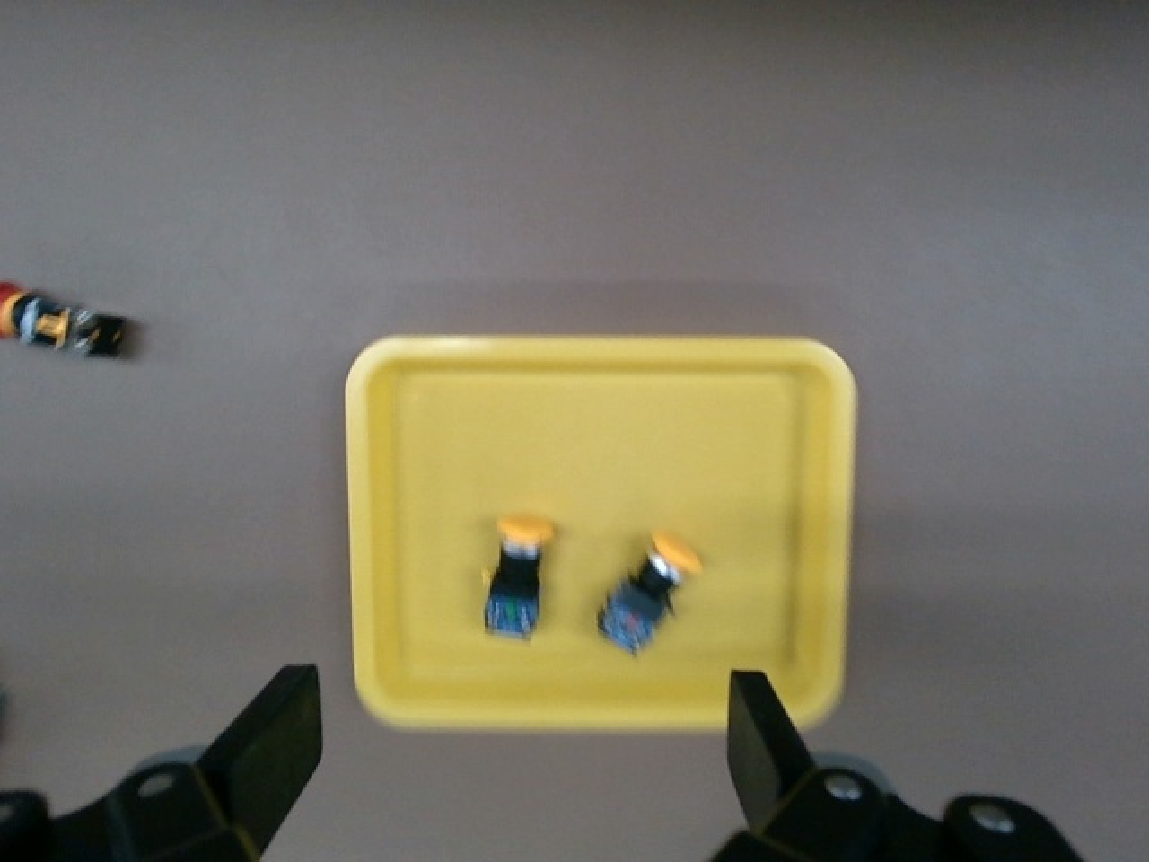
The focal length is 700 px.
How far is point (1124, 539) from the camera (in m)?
0.490
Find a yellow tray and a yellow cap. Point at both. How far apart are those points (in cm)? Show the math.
Yellow tray: pixel (715, 440), depth ≈ 48.6 cm
Yellow cap: pixel (672, 548), depth ≈ 47.5 cm
Offset in the image plane ≈ 8.0 cm
Depth offset = 48.6 - 47.5 = 1.1 cm
Straight-line distance = √(offset in the image plane² + depth offset²) = √(8.0² + 1.1²) = 8.1 cm
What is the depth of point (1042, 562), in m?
0.492
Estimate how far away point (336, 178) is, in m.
0.469
